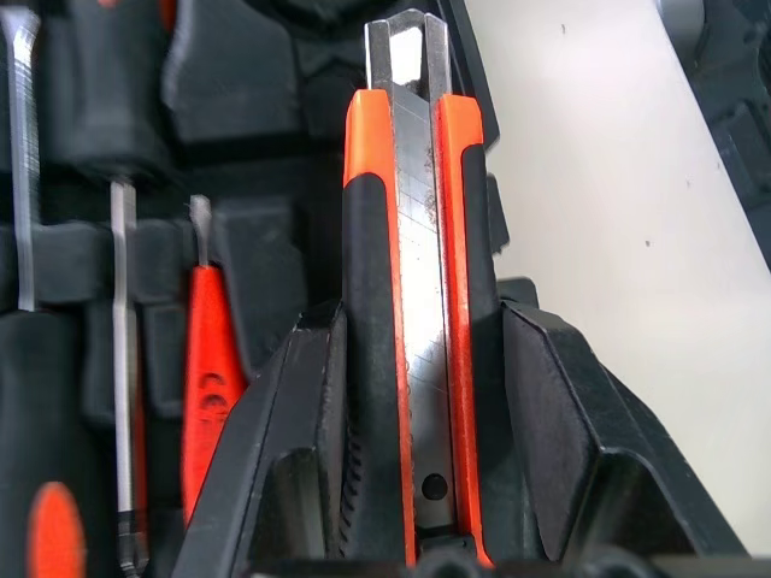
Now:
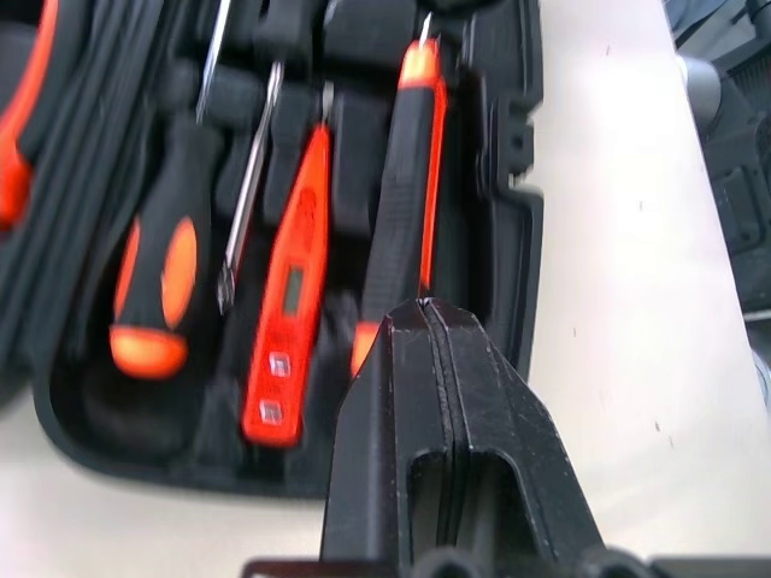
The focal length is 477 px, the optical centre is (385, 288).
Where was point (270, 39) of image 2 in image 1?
[95, 156]
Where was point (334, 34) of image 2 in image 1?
[187, 111]
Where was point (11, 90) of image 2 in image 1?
out of view
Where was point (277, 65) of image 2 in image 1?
[117, 189]
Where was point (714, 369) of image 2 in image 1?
out of view
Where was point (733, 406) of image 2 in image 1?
out of view
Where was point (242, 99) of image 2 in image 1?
[79, 260]
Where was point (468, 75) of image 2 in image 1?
hidden
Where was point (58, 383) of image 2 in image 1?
out of view
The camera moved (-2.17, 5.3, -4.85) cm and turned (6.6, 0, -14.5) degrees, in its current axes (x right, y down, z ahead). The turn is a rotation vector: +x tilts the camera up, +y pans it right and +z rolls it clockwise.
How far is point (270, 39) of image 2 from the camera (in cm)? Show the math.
Match in image 1: (95, 156)
Lens distortion: small
Without the rotation = (95, 156) rotated by (-6.6, 0, 14.5) degrees = (139, 148)
Shift in x = 139 − 270 = -131 px
Pixels from centre = 139 − 385 = -246 px
Depth = (focal length × move right − pixels from centre × move ahead) / shift = (477 × (-2.17) − (-246) × (-4.85)) / (-131) = (-1035.09 − 1193.1) / (-131) = -2228.19 / (-131) = 17.0 cm
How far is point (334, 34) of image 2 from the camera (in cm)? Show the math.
Match in image 1: (187, 111)
Lens distortion: small
Without the rotation = (187, 111) rotated by (-6.6, 0, 14.5) degrees = (237, 129)
Shift in x = 237 − 334 = -97 px
Pixels from centre = 237 − 385 = -148 px
Depth = (focal length × move right − pixels from centre × move ahead) / shift = (477 × (-2.17) − (-148) × (-4.85)) / (-97) = (-1035.09 − 717.8) / (-97) = -1752.89 / (-97) = 18.1 cm
